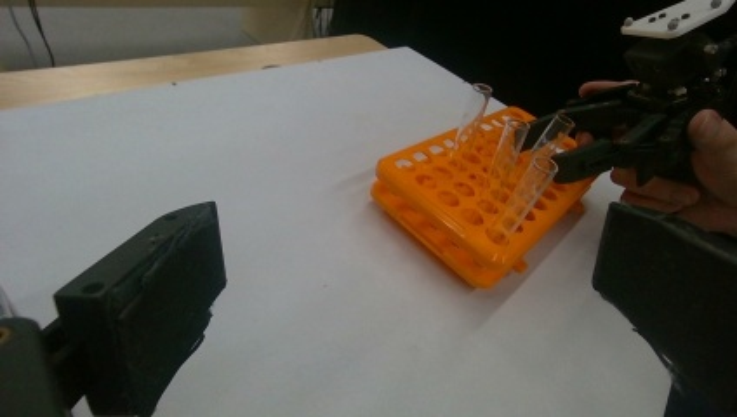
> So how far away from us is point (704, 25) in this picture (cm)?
Depth: 25 cm.
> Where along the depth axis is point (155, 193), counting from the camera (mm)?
283 mm, roughly.
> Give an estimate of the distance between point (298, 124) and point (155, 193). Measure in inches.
About 6 in, straight-line.
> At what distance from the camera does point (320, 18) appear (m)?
1.79 m, roughly.
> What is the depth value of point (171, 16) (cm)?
That's 201 cm.
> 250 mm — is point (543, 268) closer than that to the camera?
no
